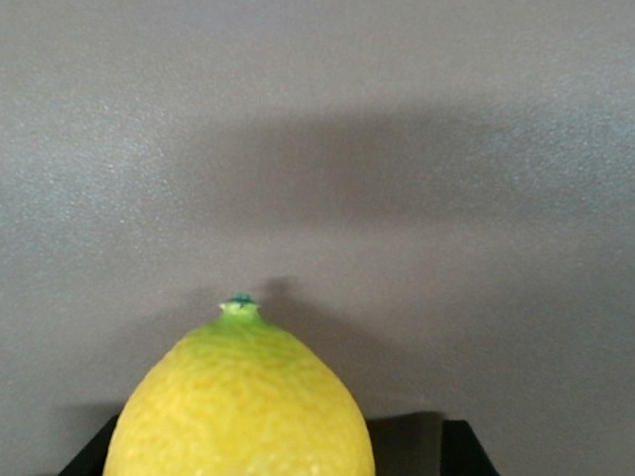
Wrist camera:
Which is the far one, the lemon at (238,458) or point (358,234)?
point (358,234)
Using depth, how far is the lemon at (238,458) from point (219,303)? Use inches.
2.1 inches
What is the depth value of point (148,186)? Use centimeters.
13.7 centimeters
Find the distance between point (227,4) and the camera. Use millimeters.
132 millimeters
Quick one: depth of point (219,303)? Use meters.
0.141 meters
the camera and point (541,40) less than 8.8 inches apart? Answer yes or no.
yes
